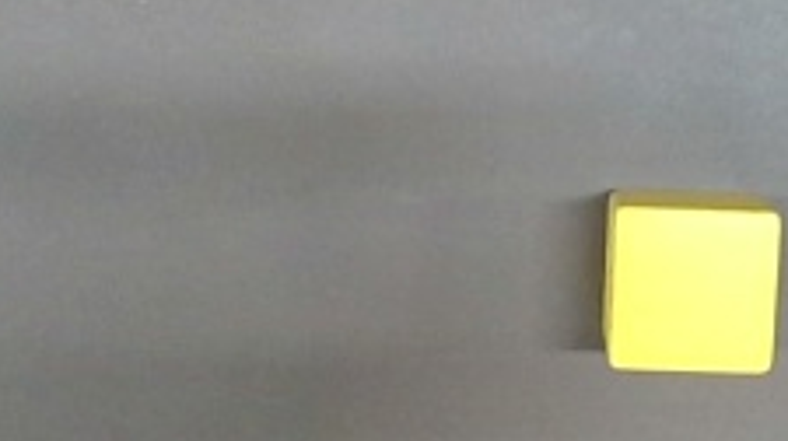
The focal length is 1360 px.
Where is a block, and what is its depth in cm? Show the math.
Pixel: (698, 281)
Endpoints: (604, 282), (779, 291)
Apparent size = √((779 − 604)² + (291 − 282)²) = 175 px
Real size ≈ 5.2 cm
Depth = focal length × real size ÷ apparent size = 1360 × 5.2 ÷ 175 = 40.4 cm
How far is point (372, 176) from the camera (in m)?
0.448
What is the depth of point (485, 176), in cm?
44.8
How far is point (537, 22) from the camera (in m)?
0.441
